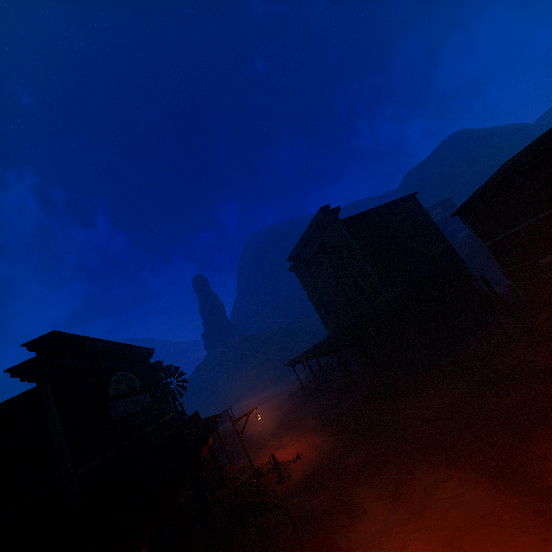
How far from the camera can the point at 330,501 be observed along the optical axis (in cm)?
963

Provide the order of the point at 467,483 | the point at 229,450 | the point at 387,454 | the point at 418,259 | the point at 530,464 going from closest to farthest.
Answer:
1. the point at 530,464
2. the point at 467,483
3. the point at 387,454
4. the point at 229,450
5. the point at 418,259

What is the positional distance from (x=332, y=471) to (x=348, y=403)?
25.8 ft

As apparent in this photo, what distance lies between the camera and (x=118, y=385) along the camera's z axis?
11258 millimetres

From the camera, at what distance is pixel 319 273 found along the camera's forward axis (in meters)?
24.5

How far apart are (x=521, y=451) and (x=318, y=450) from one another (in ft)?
29.7

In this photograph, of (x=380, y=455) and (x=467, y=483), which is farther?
(x=380, y=455)

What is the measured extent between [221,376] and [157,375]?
183 ft

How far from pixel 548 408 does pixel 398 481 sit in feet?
16.8

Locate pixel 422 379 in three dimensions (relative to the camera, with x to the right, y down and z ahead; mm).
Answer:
(8289, 5893, 15648)

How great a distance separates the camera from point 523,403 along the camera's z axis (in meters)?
9.25

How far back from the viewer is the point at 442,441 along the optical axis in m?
9.62

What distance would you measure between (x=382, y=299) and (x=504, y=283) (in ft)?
67.3

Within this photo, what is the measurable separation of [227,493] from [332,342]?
39.3 feet

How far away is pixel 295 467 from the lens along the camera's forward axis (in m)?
13.6

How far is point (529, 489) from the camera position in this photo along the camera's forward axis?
6.28 m

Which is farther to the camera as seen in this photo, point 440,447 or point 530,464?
point 440,447

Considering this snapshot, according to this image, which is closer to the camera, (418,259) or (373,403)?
(373,403)

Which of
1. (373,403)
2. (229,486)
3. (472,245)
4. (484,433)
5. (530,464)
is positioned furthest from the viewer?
(472,245)

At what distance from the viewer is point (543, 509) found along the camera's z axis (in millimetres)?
5707

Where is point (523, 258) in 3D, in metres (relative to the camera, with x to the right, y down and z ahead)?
(11.34, -0.81, 12.62)

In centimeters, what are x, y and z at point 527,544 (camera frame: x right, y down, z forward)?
(478, 511, 525)

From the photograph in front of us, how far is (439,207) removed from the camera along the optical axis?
50.5 meters
